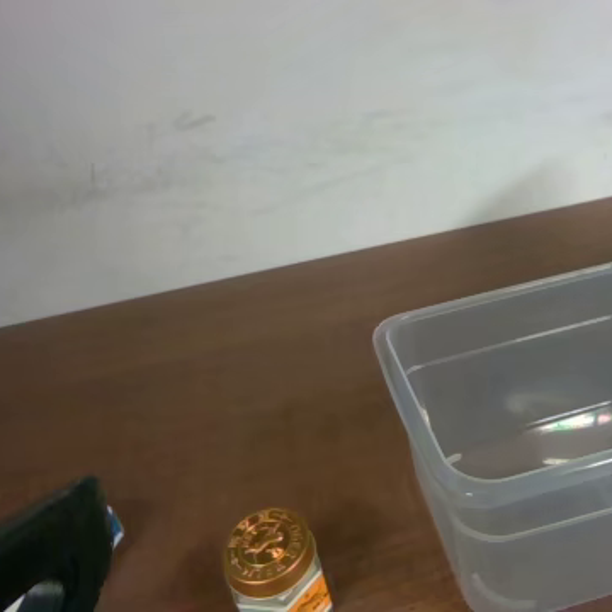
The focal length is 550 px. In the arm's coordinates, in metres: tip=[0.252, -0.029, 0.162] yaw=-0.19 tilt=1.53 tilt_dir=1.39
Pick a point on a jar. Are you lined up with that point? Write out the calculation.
Jar: at (271, 555)
Where the gripper would land if it went straight down: below the image
Gap right in the image ≈ -0.063 m
Gap up in the image ≈ 0.087 m
Image right, in the arm's axes = (cos(yaw), sin(yaw)) = (cos(-0.19), sin(-0.19)) = (0.982, -0.189)
Image up, in the arm's axes = (-sin(yaw), cos(yaw)) = (0.189, 0.982)
Move = gap right · image right + gap up · image up = -0.063 · (0.982, -0.189) + 0.087 · (0.189, 0.982) = (-0.045, 0.097) m
New position = tip + move = (0.252, -0.029) + (-0.045, 0.097) = (0.207, 0.068) m
Distance to move = √((-0.045)² + 0.097²) = 0.107 m
Lined up (within 0.02 m)? 0.107 ≥ 0.02, so no
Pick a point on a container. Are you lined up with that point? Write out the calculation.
Container: at (589, 376)
Where the gripper would land if it went straight down: below the image
Gap right in the image ≈ 0.112 m
Gap up in the image ≈ 0.213 m
Image right, in the arm's axes = (cos(yaw), sin(yaw)) = (cos(-0.19), sin(-0.19)) = (0.982, -0.189)
Image up, in the arm's axes = (-sin(yaw), cos(yaw)) = (0.189, 0.982)
Move = gap right · image right + gap up · image up = 0.112 · (0.982, -0.189) + 0.213 · (0.189, 0.982) = (0.150, 0.188) m
New position = tip + move = (0.252, -0.029) + (0.150, 0.188) = (0.402, 0.159) m
Distance to move = √(0.150² + 0.188²) = 0.241 m
Lined up (within 0.02 m)? 0.241 ≥ 0.02, so no
